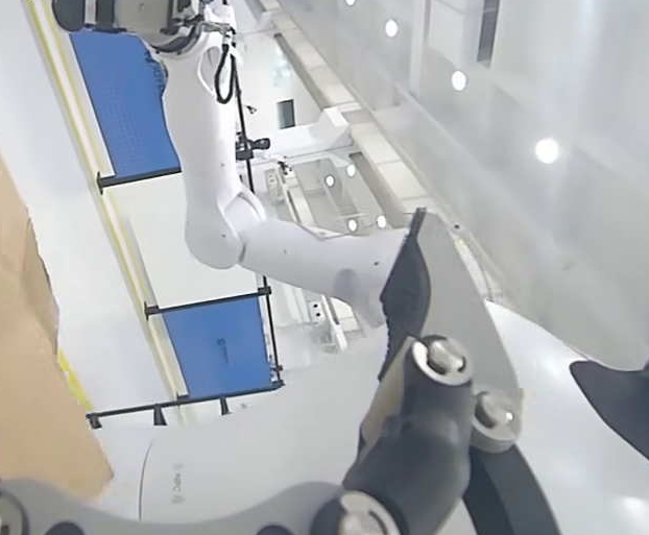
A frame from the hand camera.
(1) Estimate how far from the lens the spot at pixel column 405, row 34 is.
Solution: 615 cm
(2) What is the distance between the spot at pixel column 402, row 56 and the spot at pixel column 421, row 302, measured point to point?
Solution: 690 cm
(3) Let me know the depth of the spot at pixel column 371, row 77.
Solution: 684 cm
